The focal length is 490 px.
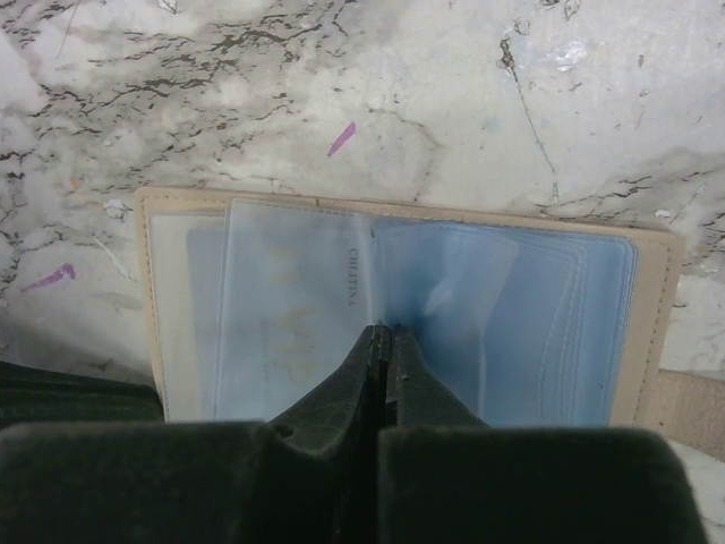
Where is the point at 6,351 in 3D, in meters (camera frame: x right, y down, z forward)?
(-0.138, 0.031, 0.203)

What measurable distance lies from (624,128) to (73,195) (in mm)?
173

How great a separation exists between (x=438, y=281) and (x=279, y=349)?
0.189ft

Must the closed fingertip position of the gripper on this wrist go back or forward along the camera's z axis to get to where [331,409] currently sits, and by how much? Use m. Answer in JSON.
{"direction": "back", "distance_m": 0.065}

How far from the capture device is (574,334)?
137 mm

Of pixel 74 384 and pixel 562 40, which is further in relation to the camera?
pixel 74 384

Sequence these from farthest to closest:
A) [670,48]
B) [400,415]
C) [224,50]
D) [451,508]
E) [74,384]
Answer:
[74,384] → [224,50] → [670,48] → [400,415] → [451,508]

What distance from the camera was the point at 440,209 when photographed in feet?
0.460

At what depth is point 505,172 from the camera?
0.132 meters

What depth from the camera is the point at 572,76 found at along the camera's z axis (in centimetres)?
12.1

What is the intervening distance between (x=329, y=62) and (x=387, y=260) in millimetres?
58

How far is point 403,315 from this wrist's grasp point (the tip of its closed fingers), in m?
0.008

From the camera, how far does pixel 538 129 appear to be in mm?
127

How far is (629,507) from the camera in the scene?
1.12 inches

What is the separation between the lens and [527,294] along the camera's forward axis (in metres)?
0.137

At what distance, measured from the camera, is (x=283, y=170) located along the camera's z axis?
15.0 centimetres

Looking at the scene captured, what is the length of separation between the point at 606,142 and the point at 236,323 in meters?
0.124

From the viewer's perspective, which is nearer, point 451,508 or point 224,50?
point 451,508

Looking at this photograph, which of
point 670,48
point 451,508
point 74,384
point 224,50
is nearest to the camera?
point 451,508

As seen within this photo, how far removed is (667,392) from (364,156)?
11.2cm

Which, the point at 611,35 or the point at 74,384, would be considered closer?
the point at 611,35

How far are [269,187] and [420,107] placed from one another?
5.2cm

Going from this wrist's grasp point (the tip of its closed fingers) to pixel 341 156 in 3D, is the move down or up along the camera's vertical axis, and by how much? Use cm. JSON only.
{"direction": "up", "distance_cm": 5.3}

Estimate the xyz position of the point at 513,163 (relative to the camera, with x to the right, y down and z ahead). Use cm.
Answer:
(4.1, -3.0, 13.1)

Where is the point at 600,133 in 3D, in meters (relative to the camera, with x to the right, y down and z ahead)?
(0.062, -0.036, 0.123)

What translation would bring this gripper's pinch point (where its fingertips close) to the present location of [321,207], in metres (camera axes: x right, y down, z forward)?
(-0.021, -0.039, 0.001)

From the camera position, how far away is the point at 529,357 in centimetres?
14.2
